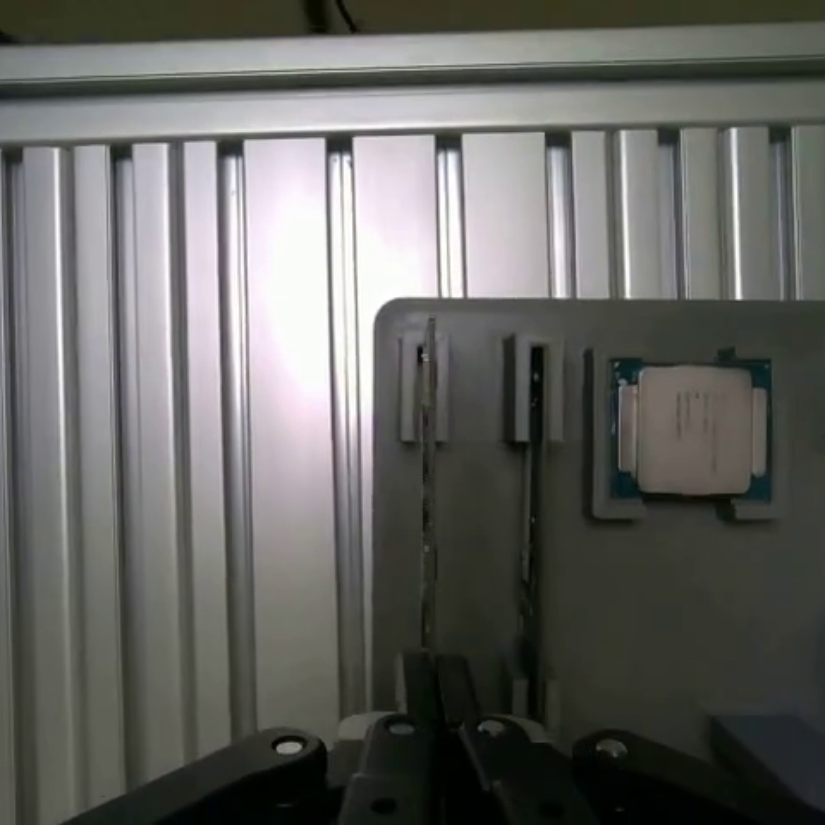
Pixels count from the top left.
The true width of the square silver processor near (x=691, y=430) is 4.8 centimetres.
The distance between the camera and the square silver processor near (x=691, y=430) comes out to 22.1 centimetres.
